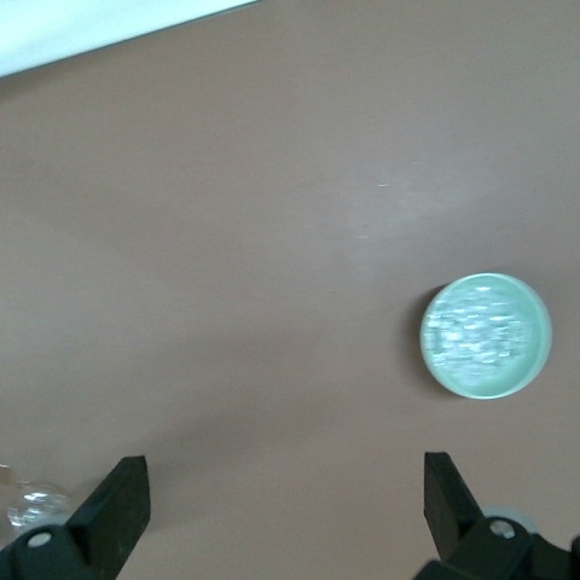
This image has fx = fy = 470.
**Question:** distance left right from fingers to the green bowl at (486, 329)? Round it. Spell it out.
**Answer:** Right twenty centimetres.

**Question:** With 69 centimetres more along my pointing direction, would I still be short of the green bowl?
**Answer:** Nope.

